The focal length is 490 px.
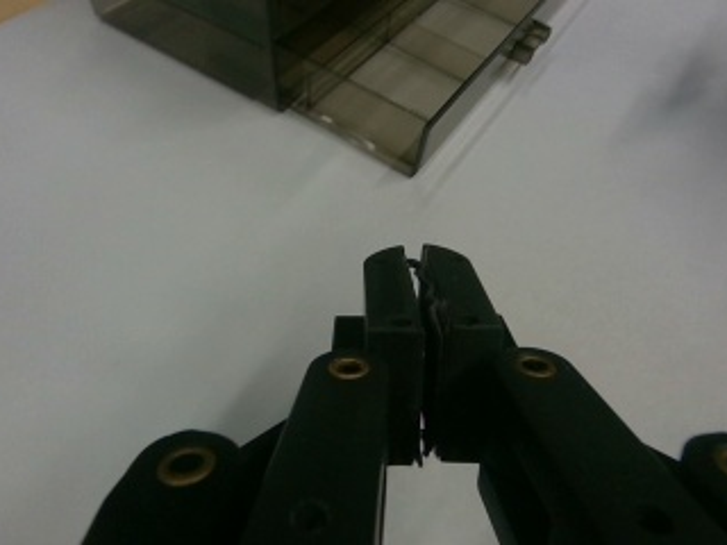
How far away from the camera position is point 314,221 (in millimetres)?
215

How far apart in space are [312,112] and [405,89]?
5.5 centimetres

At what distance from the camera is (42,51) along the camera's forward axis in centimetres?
26.2

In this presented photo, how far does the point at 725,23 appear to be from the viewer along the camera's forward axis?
12.85 inches

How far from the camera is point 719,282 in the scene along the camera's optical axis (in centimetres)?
21.3

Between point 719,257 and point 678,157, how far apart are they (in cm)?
6.3

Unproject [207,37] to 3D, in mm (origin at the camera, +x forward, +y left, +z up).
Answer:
(237, 75, 113)

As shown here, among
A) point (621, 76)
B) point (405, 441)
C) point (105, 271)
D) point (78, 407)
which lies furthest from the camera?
point (621, 76)

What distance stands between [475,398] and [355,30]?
0.859ft

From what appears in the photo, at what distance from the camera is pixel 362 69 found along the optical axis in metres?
0.272

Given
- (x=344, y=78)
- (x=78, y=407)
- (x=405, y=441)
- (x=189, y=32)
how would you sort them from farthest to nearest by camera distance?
(x=189, y=32), (x=344, y=78), (x=78, y=407), (x=405, y=441)

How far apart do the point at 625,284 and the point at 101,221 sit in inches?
8.82

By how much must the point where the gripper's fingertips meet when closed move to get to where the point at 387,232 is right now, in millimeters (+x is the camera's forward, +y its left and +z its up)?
(101, 0, 25)

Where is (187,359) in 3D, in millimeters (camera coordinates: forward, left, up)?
(178, 63, -32)

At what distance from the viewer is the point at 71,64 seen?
25.8 cm

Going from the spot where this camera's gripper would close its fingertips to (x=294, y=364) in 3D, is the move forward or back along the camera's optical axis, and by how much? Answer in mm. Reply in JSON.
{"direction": "forward", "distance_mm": 67}

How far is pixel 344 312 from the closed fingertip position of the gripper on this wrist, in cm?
8.2

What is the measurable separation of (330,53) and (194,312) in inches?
6.62

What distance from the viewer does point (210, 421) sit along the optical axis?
16.7 centimetres

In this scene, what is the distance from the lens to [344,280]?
0.200 meters

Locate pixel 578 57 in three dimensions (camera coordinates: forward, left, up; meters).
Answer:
(0.294, -0.129, 0.129)

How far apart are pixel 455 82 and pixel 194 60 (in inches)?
5.50

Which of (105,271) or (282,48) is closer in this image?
(105,271)

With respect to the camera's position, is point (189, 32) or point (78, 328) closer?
point (78, 328)

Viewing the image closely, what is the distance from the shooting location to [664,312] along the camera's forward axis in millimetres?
203

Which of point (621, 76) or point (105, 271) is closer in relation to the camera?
point (105, 271)

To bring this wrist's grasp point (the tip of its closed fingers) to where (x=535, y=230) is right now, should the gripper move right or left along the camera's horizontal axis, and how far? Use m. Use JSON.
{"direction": "right", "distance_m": 0.067}
